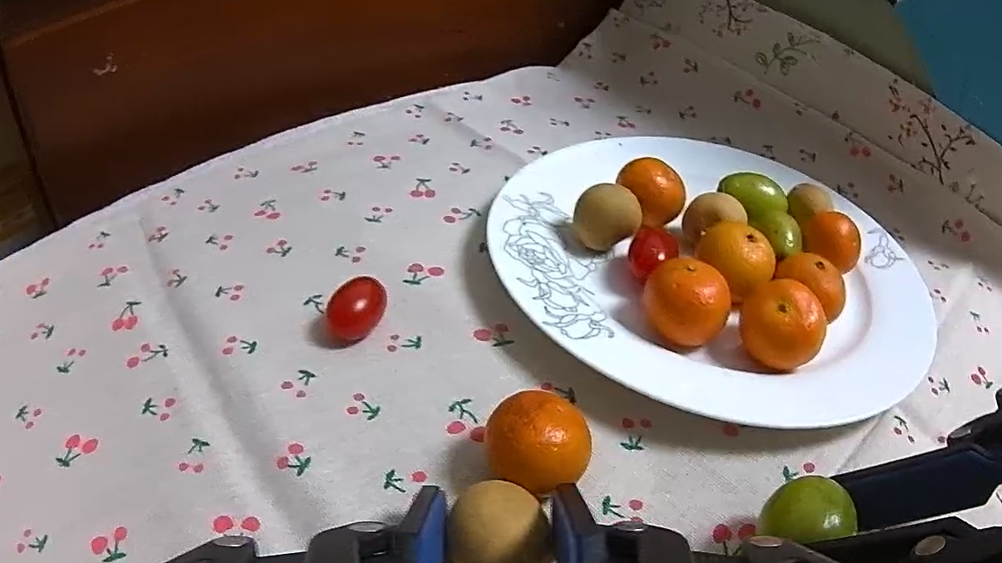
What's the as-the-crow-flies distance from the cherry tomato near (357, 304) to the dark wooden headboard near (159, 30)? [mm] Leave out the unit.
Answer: 231
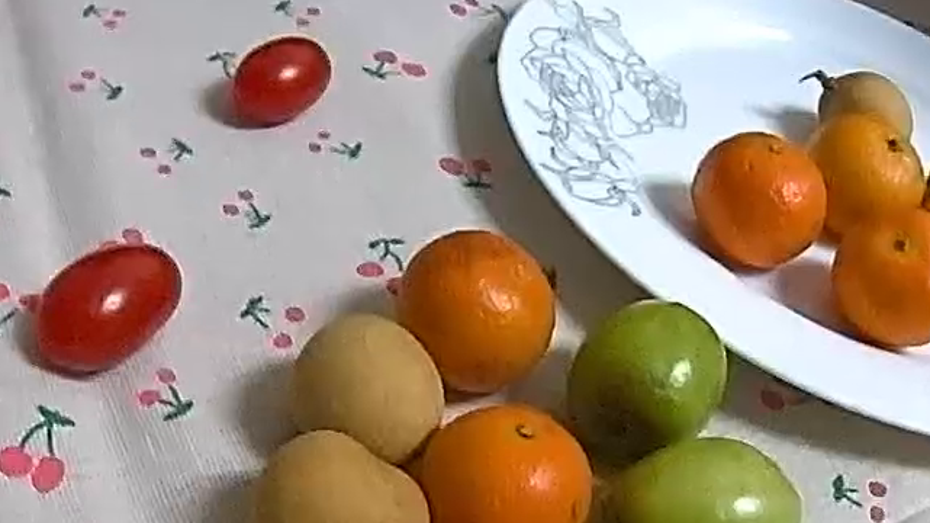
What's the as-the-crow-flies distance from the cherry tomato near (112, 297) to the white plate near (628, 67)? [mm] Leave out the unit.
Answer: 174
